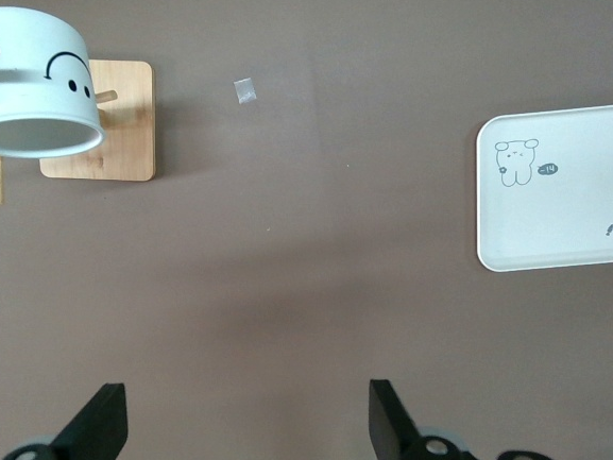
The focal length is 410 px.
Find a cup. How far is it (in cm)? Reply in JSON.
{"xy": [30, 87], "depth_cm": 28.8}
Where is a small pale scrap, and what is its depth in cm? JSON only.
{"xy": [243, 91], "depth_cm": 56.1}
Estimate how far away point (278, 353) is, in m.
0.627
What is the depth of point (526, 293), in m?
0.601
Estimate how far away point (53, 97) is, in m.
0.295
